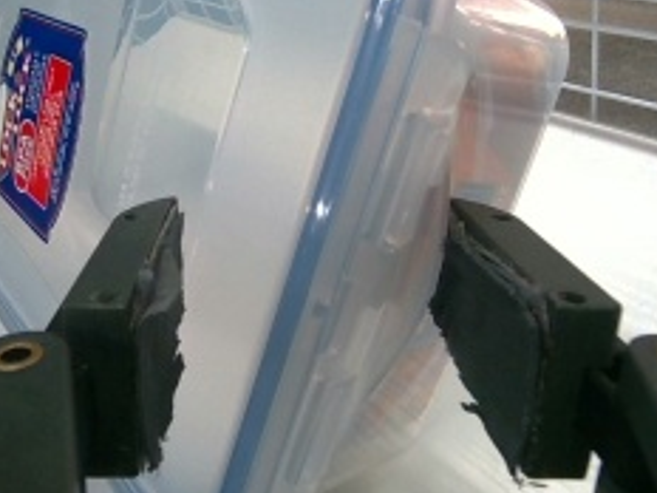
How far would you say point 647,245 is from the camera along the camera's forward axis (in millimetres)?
423

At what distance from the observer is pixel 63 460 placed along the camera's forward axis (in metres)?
0.05

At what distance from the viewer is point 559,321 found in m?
0.08

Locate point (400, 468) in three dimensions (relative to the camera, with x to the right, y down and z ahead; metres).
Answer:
(0.038, 0.120, 0.348)

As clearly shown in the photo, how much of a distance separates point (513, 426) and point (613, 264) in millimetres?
365

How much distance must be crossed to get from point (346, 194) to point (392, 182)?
12 millimetres

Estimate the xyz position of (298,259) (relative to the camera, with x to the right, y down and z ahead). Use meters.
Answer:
(-0.005, 0.002, 0.099)

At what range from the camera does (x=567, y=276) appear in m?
0.09

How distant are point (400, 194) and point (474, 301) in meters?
0.02

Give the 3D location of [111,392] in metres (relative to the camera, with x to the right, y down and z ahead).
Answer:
(-0.027, 0.018, 0.076)

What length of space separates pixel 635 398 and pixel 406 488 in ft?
0.95

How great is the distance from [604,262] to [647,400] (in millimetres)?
377

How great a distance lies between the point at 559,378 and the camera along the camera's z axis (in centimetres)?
8.3

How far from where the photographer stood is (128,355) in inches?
2.92

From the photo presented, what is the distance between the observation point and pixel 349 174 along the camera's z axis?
9.4cm

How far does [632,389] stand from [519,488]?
279 mm

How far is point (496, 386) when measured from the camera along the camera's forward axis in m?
0.09

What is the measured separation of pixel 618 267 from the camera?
1.362 ft
